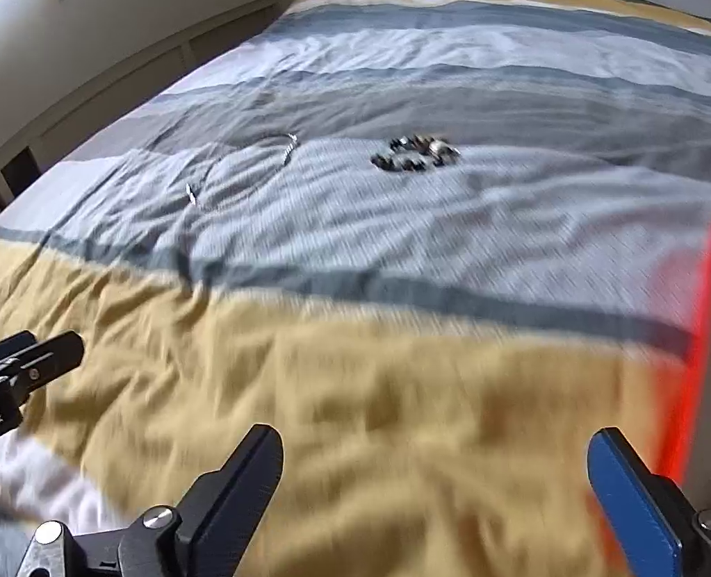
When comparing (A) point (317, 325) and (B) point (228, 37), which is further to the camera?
(B) point (228, 37)

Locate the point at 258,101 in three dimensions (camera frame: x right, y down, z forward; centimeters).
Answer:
(-15.3, -27.7, 58.6)

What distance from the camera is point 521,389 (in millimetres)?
190

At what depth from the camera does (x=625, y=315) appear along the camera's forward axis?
0.21 m

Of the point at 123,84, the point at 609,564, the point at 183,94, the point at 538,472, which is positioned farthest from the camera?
the point at 123,84

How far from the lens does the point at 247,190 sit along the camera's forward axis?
394 millimetres

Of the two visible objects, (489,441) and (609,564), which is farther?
(489,441)

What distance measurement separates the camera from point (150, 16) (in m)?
1.27

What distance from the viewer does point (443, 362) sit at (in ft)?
0.69

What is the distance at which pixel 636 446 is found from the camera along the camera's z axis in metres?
0.16

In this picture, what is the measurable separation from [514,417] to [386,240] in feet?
0.50

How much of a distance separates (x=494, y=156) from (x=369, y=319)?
199 mm

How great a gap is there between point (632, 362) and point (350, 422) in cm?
14.8

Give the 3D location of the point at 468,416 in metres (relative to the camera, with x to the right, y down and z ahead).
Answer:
(0.051, 0.059, 0.186)

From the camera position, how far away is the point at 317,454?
18.4 cm

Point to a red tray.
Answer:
(708, 327)

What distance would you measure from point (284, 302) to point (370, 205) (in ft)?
0.34

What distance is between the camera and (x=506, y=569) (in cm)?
13.4
